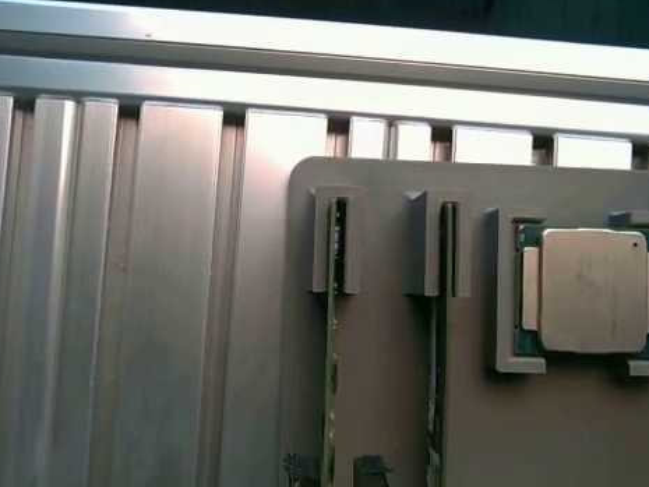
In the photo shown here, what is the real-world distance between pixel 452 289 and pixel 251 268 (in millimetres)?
73

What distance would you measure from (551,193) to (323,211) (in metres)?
0.09

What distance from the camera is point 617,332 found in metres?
0.19

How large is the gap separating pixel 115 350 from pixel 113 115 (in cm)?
8.9

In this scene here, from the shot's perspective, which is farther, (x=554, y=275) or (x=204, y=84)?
(x=204, y=84)

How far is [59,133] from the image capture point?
0.21m

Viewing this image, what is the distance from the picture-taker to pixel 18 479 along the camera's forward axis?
0.19m

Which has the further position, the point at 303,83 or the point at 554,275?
the point at 303,83

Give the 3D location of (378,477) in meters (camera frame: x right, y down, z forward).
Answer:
(0.012, 0.052, 0.119)

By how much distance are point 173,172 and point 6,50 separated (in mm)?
80

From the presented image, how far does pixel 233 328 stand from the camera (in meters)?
0.20

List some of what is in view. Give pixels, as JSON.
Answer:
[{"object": "ram", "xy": [334, 366]}]

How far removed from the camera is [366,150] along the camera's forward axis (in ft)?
0.69

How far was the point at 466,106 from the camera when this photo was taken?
21.6 centimetres

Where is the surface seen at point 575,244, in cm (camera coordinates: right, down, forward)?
(8.7, 0.1, 19.1)

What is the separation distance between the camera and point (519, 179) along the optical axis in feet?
0.68

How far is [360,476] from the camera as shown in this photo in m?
0.12
